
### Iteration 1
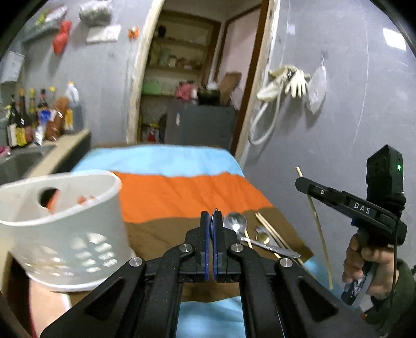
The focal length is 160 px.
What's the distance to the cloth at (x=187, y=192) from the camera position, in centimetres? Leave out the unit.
35.3
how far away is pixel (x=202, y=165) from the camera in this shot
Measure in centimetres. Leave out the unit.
47.3

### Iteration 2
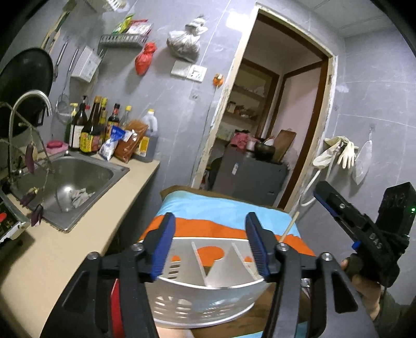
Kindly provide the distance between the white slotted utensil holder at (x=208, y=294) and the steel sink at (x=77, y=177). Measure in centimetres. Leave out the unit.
70.1

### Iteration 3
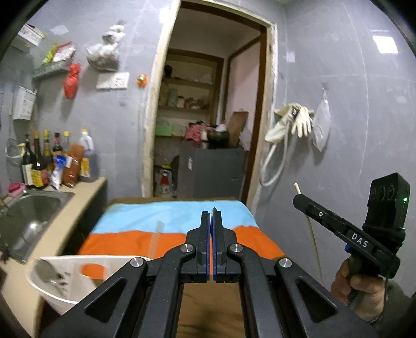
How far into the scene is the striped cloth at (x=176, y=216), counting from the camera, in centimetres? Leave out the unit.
47.7
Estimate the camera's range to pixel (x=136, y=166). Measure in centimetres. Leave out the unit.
78.7
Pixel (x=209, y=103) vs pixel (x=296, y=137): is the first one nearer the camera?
No.
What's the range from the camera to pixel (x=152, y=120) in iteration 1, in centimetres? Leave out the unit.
188.5

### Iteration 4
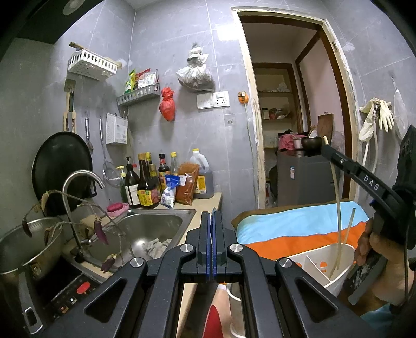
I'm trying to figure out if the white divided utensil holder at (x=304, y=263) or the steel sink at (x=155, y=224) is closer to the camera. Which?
white divided utensil holder

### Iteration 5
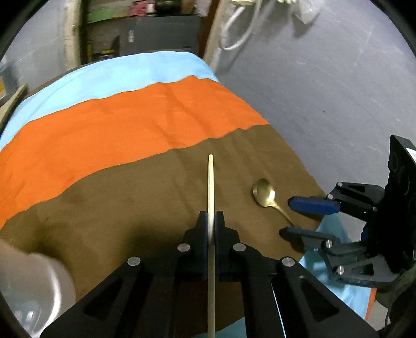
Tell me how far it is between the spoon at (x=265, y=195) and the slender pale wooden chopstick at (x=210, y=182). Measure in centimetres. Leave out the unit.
5.6
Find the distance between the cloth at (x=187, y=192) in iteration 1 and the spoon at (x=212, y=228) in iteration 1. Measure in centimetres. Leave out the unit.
25.1
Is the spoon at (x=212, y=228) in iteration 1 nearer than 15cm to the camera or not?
Yes.
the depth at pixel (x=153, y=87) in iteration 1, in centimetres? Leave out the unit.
161.7
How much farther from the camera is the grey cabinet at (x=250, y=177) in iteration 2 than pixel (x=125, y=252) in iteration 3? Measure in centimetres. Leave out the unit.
103.3
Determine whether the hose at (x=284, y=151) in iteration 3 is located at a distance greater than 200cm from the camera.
No.
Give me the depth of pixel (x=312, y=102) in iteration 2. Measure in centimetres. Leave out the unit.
119.8
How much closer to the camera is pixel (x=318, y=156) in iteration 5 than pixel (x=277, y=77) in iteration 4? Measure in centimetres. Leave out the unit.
123.8
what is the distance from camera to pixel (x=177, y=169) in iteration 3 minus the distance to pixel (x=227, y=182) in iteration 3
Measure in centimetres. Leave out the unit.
38.7
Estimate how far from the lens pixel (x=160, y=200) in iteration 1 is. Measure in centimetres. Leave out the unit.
30.7
